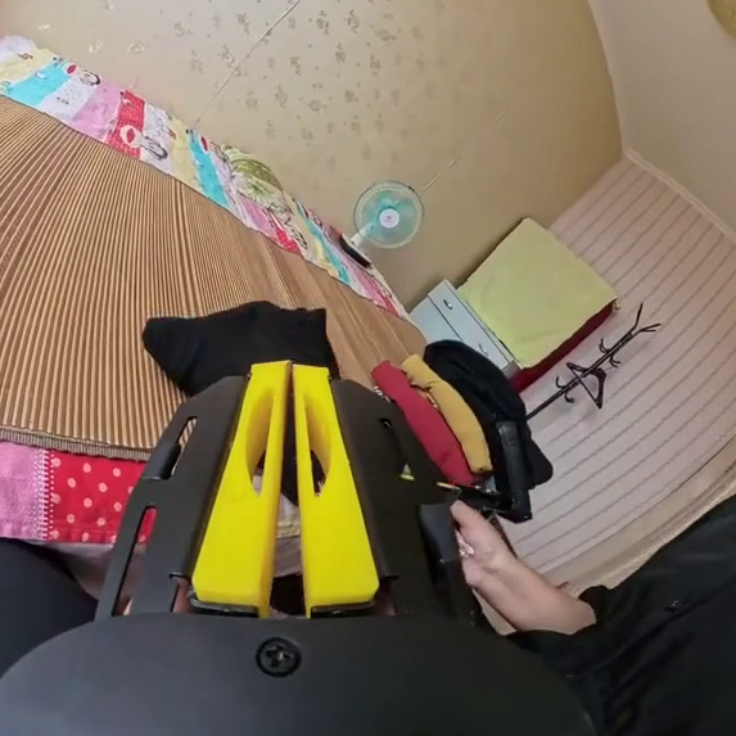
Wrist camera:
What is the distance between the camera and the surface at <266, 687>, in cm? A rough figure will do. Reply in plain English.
The depth of the surface at <266, 687> is 4 cm.

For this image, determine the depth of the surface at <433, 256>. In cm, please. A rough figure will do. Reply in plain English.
From the lens, the surface at <433, 256> is about 263 cm away.

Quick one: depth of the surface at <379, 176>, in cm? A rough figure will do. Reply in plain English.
The surface at <379, 176> lies at roughly 197 cm from the camera.

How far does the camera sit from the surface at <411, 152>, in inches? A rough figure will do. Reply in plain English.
From the lens, the surface at <411, 152> is about 76 in away.

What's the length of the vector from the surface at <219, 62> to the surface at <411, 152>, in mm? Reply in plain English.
The real-world distance between the surface at <219, 62> and the surface at <411, 152> is approximately 1178 mm.

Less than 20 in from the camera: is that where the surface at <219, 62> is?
No

